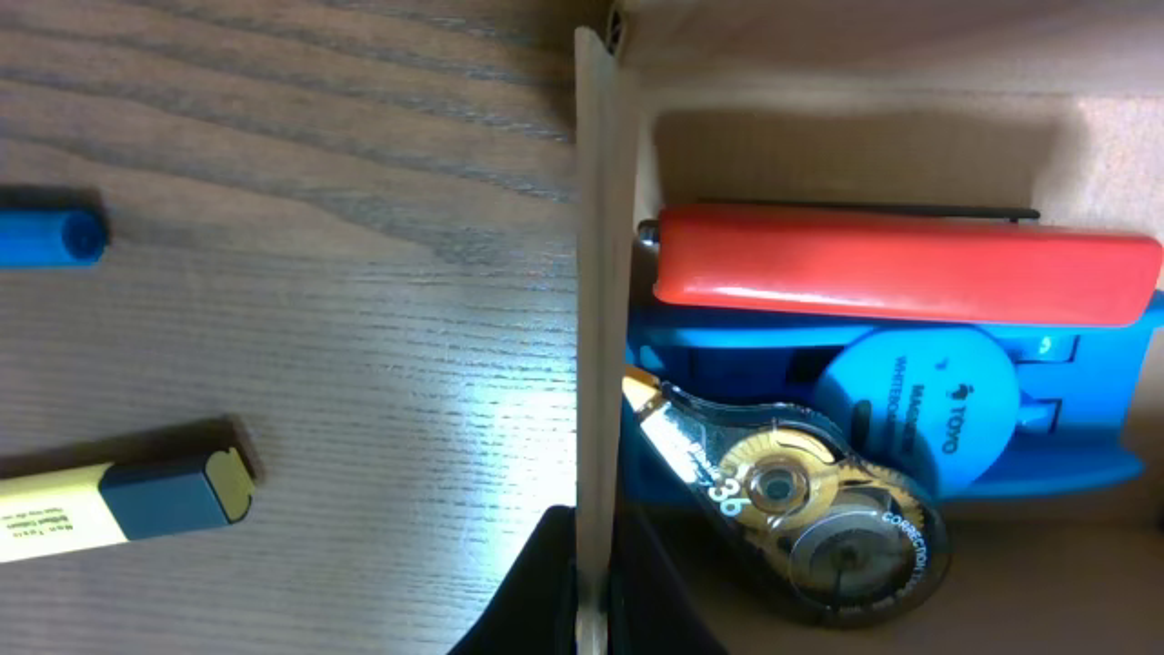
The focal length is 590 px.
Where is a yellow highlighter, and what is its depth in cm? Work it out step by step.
Pixel: (111, 503)
Edge pixels: (117, 464), (130, 540)
Size in pixels = sqrt((130 - 117)**2 + (540 - 464)**2) = 77 px
True size ~ 2.3 cm
Distance = focal length * true size / size in pixels = 590 * 2.3 / 77 = 17.6 cm
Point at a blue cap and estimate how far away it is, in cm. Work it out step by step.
Pixel: (55, 237)
Edge pixels: (53, 210), (53, 266)
Size in pixels = 266 - 210 = 56 px
True size ~ 1.4 cm
Distance = focal length * true size / size in pixels = 590 * 1.4 / 56 = 14.8 cm
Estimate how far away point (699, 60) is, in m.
0.139
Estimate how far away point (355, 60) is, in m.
0.141
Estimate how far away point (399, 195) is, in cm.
15.2
